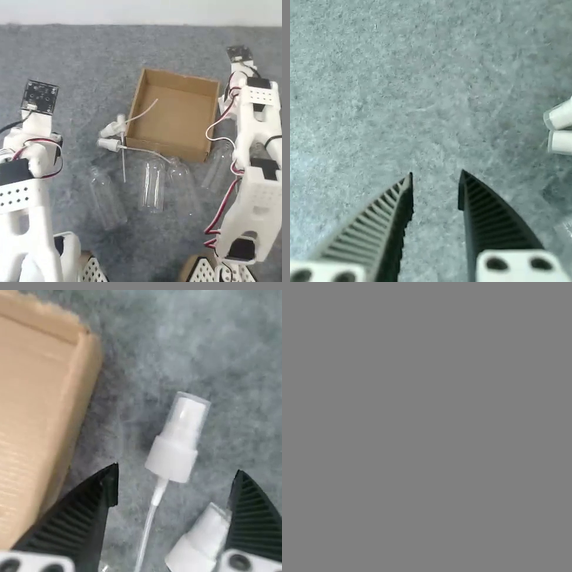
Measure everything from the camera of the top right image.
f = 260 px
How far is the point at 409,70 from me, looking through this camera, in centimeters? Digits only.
23.5
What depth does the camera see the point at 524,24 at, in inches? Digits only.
8.4
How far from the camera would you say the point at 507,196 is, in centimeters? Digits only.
19.8
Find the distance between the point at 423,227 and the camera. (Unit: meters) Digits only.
0.211
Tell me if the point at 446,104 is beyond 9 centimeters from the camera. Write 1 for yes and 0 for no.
1
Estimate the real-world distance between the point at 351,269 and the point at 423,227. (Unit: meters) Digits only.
0.145
